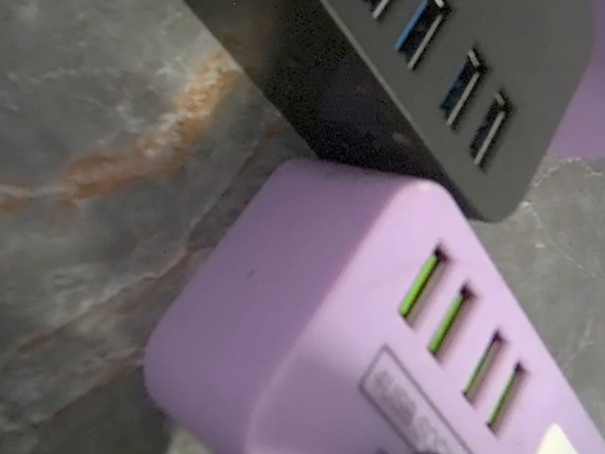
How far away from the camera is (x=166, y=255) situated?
0.10 m

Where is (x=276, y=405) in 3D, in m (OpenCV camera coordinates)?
(-0.003, 0.021, 0.085)

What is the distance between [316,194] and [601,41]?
0.263 feet

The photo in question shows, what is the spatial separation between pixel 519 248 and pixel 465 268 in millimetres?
69

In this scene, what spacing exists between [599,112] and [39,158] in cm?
12.3

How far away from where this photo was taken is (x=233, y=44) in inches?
4.00

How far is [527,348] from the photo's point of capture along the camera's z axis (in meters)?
0.12

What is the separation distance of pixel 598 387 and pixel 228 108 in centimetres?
15.3

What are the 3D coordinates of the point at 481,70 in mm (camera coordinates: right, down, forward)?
(30, -24, 102)

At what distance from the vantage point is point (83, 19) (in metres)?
0.09

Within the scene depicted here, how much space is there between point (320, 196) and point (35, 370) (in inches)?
1.92

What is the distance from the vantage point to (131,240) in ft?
0.33

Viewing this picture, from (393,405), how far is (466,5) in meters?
0.06

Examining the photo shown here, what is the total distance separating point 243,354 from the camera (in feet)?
0.29

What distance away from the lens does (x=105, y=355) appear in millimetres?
102

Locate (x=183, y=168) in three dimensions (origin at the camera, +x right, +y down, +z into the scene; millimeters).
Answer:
(-20, -10, 104)

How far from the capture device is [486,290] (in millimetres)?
107

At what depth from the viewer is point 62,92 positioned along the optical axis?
0.09m
